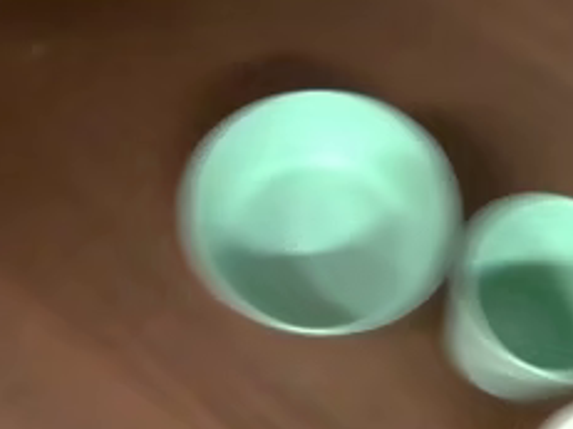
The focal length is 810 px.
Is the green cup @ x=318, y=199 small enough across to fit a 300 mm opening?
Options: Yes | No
Yes
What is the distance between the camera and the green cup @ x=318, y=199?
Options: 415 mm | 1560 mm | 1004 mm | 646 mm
415 mm
